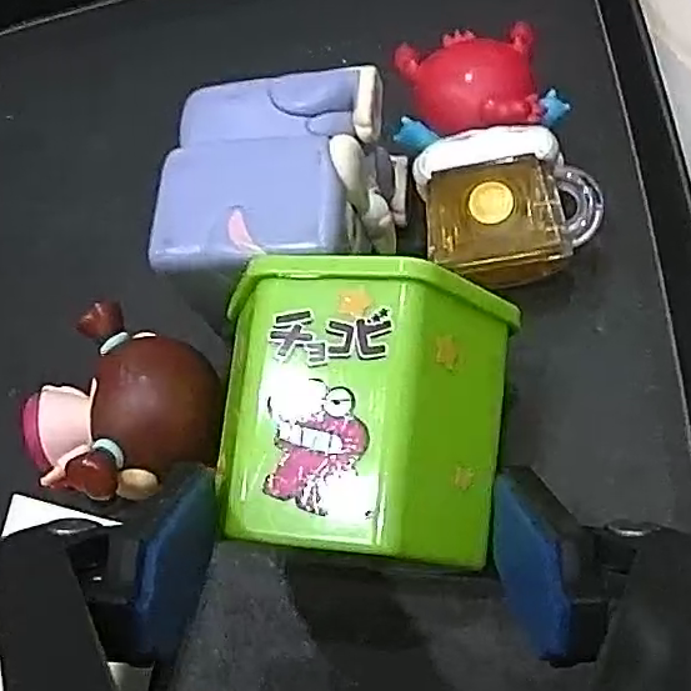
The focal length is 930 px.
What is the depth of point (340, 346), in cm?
14.3
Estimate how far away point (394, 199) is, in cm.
20.2
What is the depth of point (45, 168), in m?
0.26
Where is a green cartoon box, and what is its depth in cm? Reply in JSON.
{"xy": [374, 412], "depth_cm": 13.8}
